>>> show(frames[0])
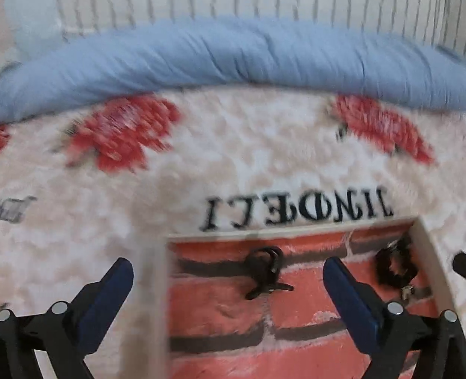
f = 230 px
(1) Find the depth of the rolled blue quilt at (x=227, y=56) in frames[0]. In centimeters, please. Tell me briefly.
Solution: 46.7 centimetres.
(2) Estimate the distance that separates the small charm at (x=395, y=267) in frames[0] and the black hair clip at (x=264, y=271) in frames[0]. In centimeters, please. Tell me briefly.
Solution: Close to 17.7 centimetres.
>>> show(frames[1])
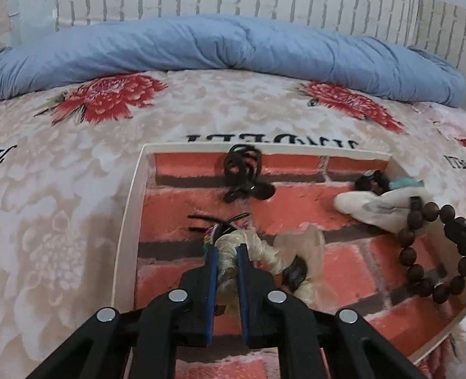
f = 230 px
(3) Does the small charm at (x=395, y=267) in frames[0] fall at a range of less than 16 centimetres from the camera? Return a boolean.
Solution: false
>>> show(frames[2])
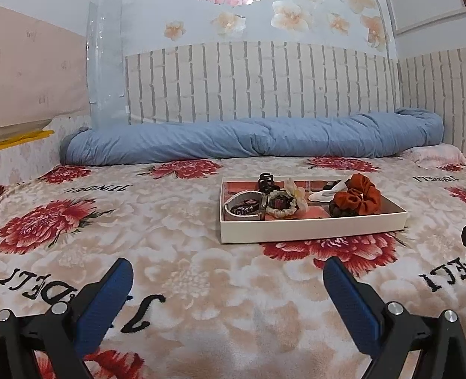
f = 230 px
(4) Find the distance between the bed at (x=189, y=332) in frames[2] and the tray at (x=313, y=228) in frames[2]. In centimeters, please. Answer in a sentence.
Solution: It comes to 22.5 centimetres.
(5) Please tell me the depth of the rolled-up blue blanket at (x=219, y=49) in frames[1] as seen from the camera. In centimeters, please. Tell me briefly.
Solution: About 51.4 centimetres from the camera.
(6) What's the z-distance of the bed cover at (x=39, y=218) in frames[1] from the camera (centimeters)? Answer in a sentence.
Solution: The depth is 17.3 centimetres.
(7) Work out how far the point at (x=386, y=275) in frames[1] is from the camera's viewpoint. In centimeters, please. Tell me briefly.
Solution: Estimated at 17.4 centimetres.
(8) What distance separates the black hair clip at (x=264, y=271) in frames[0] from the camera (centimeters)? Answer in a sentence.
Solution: I'd say 20.2 centimetres.
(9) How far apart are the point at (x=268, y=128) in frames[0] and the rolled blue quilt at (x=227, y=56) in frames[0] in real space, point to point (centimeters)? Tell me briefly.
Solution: About 21.4 centimetres apart.
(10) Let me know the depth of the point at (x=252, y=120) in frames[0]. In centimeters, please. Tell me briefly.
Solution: Somewhere near 42.5 centimetres.
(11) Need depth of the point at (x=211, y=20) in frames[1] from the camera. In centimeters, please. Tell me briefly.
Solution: Close to 52.7 centimetres.
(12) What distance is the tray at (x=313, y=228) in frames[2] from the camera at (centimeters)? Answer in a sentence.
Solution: That's 32.5 centimetres.
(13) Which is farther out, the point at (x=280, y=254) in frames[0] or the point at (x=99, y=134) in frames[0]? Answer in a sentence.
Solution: The point at (x=99, y=134) in frames[0] is farther.
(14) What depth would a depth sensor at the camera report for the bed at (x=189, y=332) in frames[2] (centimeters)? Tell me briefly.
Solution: Approximately 18.3 centimetres.
